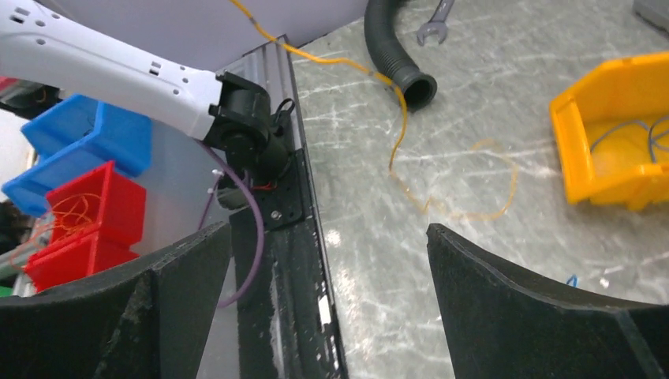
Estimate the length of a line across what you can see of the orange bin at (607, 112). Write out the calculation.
Physical size ≈ 13.2 cm
Edges: (609, 61), (609, 204)
Size in the image = 204 - 61 = 143 px
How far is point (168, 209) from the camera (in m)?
0.552
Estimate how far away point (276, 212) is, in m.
0.457
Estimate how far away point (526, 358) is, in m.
0.069
